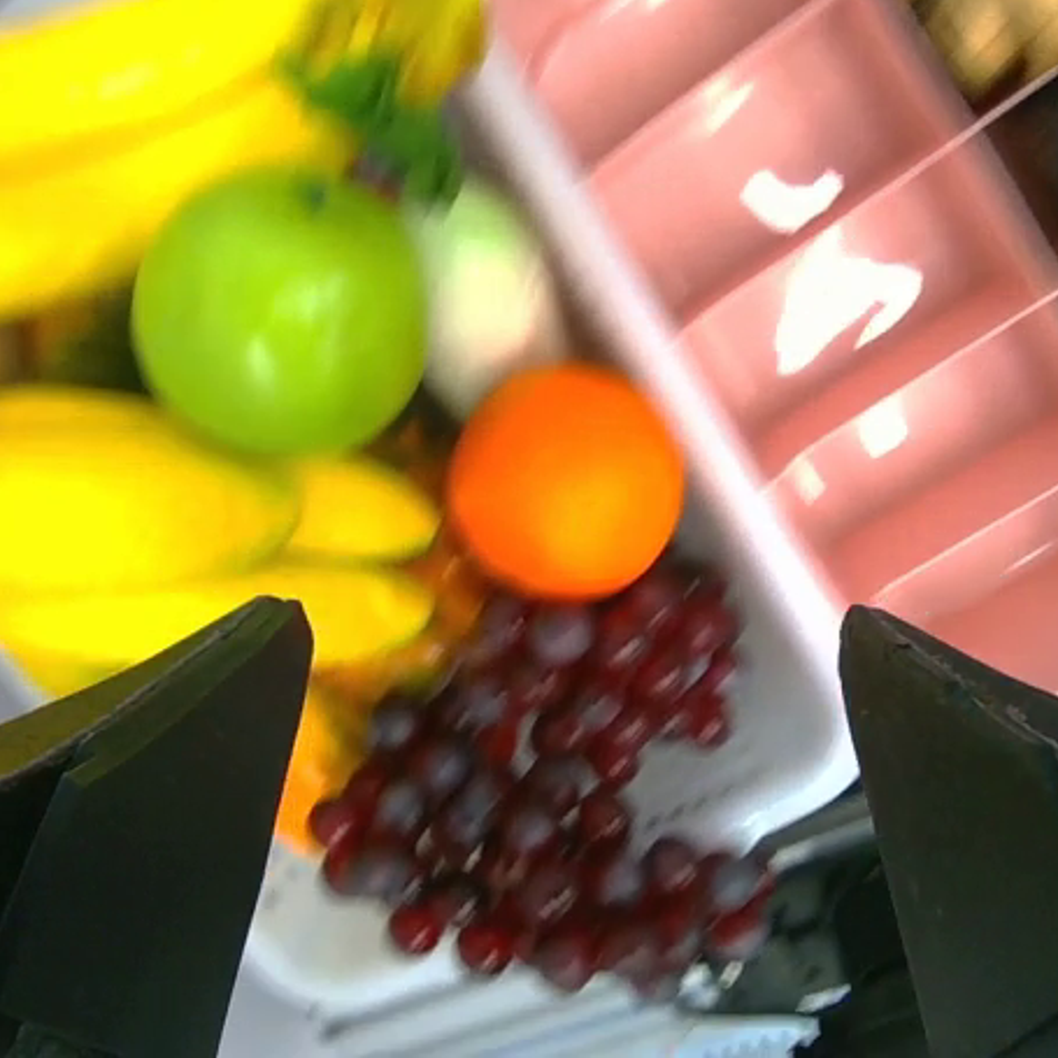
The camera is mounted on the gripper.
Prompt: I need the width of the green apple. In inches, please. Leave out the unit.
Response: 3.0

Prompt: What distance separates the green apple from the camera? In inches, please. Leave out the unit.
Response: 9.1

